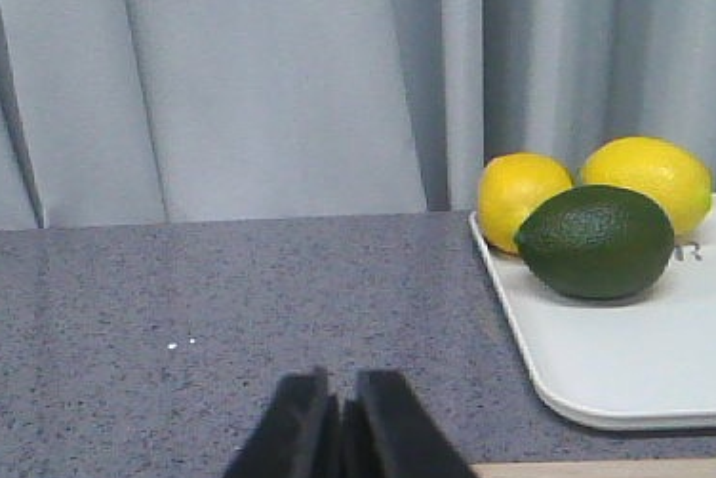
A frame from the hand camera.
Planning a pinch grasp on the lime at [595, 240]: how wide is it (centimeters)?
I'd estimate 8.5 cm.
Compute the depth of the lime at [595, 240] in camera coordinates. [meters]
Roughly 0.515 m.
